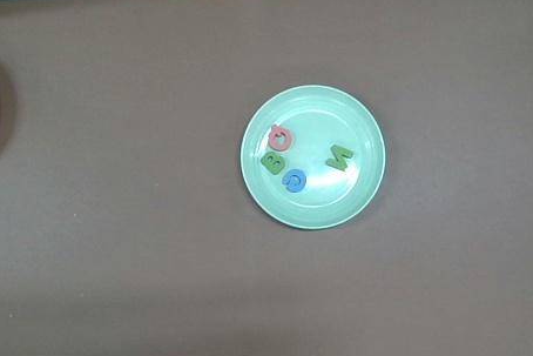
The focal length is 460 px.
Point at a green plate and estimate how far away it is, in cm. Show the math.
Position in the image: (311, 152)
Opposite edges: (241, 157), (384, 157)
Apparent span = 384 - 241 = 143 px
Real span ≈ 19.8 cm
Distance = focal length × real span / apparent span = 460 × 19.8 / 143 = 63.7 cm
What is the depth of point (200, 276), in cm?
64.2
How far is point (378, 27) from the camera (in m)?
0.66
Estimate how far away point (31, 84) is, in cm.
64.8
